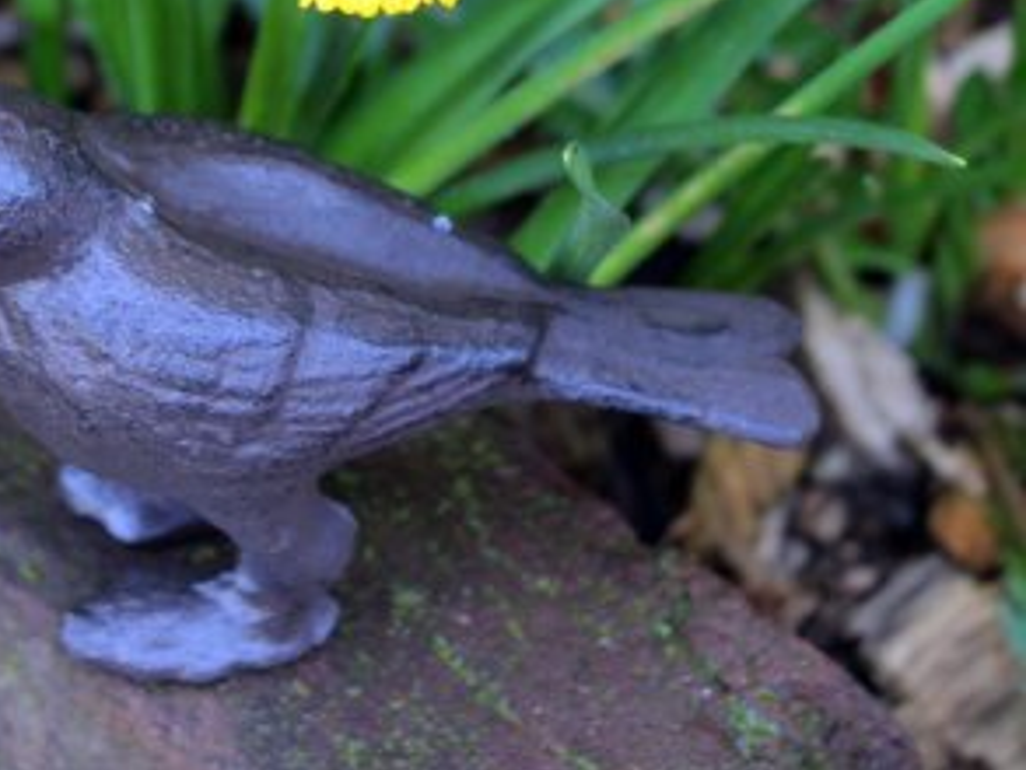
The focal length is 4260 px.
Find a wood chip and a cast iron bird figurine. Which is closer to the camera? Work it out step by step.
Wood chip: at (866, 383), depth ≈ 69.1 cm
Cast iron bird figurine: at (264, 344), depth ≈ 51.7 cm
Compare the depths: 51.7 < 69.1
Closer to the camera: cast iron bird figurine
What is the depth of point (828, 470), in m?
0.687
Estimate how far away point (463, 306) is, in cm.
53.8
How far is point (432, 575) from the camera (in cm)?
58.4
